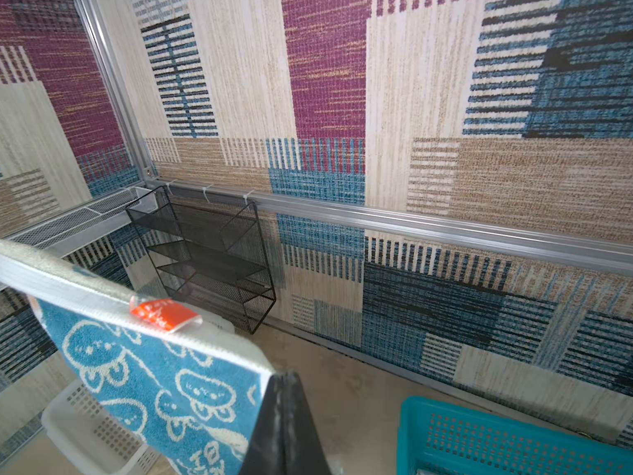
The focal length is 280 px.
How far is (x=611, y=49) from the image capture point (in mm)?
344

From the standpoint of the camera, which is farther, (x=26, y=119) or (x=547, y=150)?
(x=26, y=119)

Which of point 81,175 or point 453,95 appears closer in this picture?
point 453,95

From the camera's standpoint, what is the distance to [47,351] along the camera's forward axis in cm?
61.6

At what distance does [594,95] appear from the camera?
0.37 meters

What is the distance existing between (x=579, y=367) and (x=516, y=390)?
0.391 feet

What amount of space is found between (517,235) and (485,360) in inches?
12.27

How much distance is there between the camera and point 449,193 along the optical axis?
1.608 feet

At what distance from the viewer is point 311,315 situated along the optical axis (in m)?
0.78

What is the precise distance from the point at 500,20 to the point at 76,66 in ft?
2.69

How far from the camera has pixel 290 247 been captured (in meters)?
0.70

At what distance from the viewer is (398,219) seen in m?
0.50

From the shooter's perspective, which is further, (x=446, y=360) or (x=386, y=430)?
(x=446, y=360)

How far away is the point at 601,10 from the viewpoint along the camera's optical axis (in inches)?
13.05

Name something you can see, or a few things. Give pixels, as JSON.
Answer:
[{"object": "orange tag", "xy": [166, 314]}, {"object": "black mesh rack", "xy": [208, 256]}]

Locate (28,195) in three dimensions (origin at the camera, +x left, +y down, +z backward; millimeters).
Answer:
(634, -87, -539)

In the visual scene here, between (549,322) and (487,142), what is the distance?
324mm

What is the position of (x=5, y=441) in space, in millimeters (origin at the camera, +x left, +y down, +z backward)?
(725, 446, -566)
